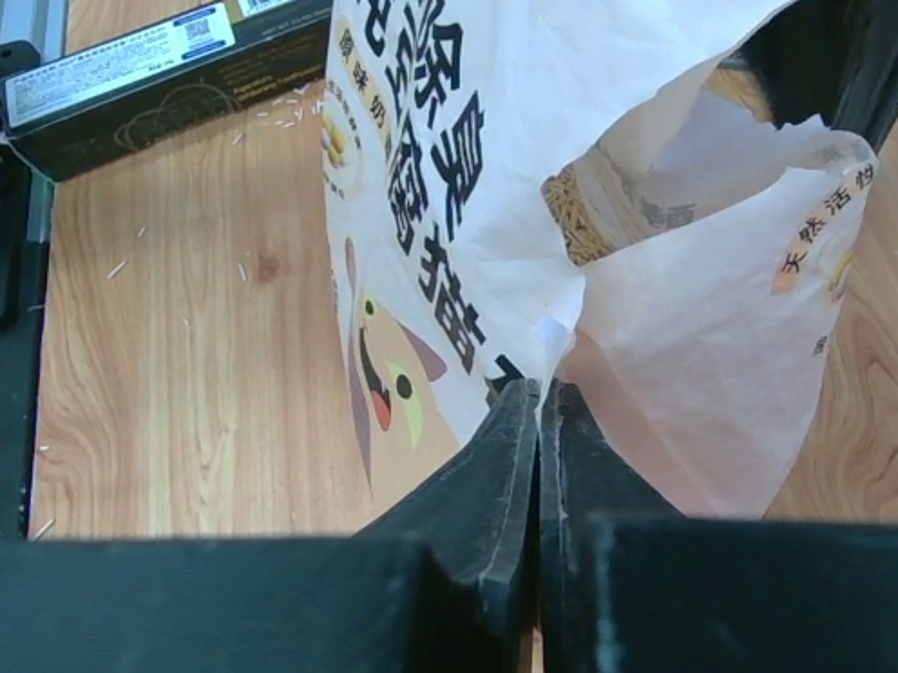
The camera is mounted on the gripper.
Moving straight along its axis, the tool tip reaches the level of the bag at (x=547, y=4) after 29 mm.
